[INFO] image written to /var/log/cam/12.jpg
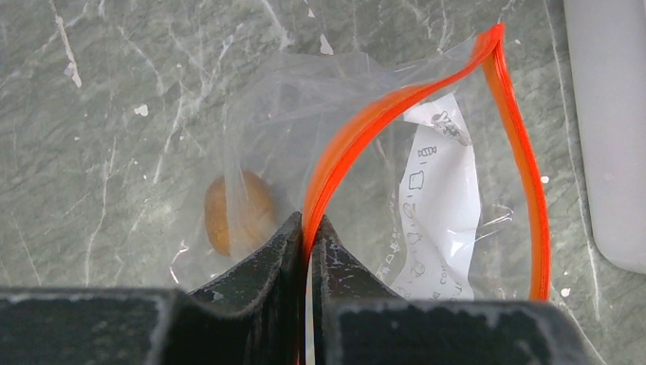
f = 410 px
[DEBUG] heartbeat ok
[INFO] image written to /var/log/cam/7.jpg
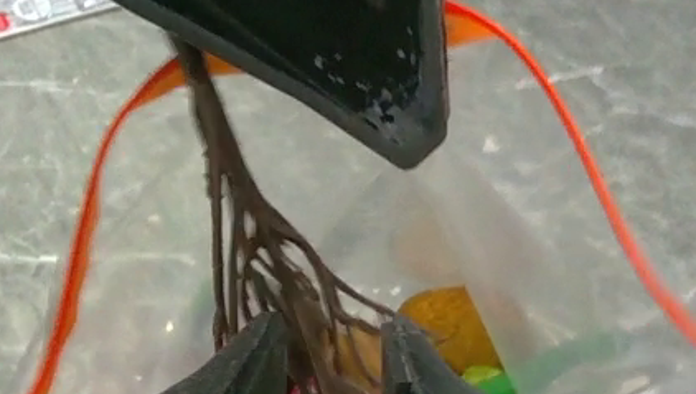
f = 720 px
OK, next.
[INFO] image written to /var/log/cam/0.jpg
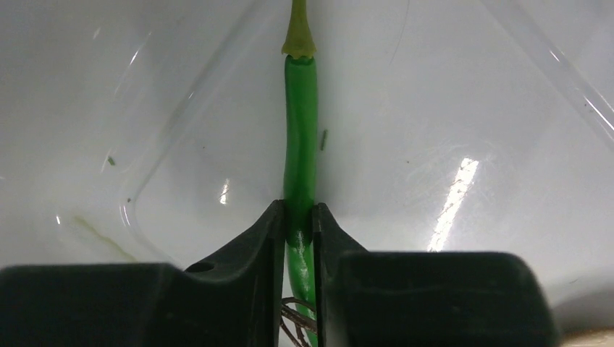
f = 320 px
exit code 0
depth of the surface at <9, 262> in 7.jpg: 0.383 metres
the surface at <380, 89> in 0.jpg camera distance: 0.124 metres
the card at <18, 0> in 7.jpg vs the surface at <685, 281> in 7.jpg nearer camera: the surface at <685, 281> in 7.jpg
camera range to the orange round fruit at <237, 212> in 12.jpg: 0.350 metres
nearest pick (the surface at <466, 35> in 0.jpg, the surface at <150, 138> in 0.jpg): the surface at <466, 35> in 0.jpg
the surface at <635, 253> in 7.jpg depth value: 0.425 metres
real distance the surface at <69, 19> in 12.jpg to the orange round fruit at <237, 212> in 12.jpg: 0.252 metres
